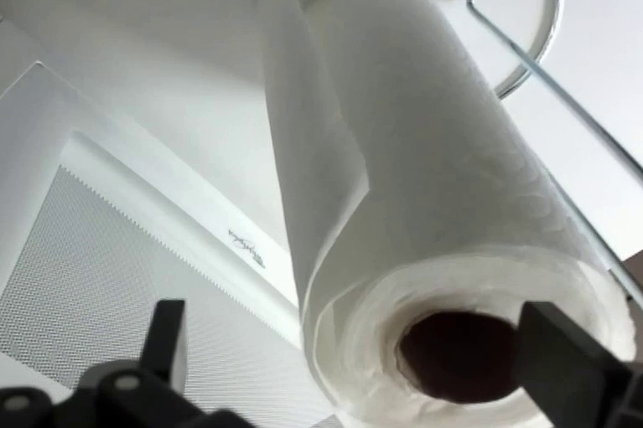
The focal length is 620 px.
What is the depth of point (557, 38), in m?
0.411
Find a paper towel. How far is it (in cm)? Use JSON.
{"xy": [434, 230], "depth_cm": 17.9}
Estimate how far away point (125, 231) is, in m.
0.378
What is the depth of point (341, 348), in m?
0.198
